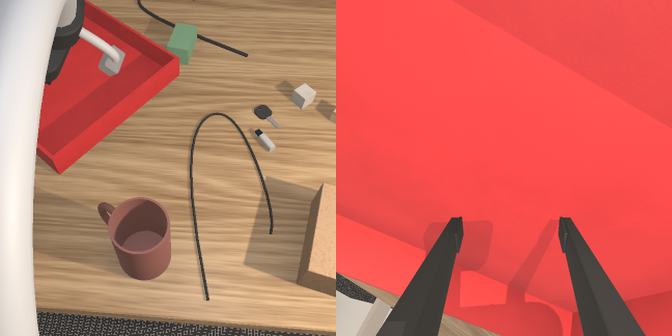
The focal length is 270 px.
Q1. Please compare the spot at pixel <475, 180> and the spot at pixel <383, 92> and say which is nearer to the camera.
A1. spot at pixel <383, 92>

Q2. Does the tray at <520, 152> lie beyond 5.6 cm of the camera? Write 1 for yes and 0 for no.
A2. 1

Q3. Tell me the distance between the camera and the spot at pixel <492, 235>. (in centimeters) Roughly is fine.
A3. 19

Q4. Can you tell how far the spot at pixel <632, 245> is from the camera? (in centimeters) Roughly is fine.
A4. 15

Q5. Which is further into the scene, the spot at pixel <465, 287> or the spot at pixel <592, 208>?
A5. spot at pixel <465, 287>

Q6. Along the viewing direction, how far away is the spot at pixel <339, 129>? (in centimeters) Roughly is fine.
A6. 14

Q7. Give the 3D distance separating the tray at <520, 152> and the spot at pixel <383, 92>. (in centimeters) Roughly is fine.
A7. 6

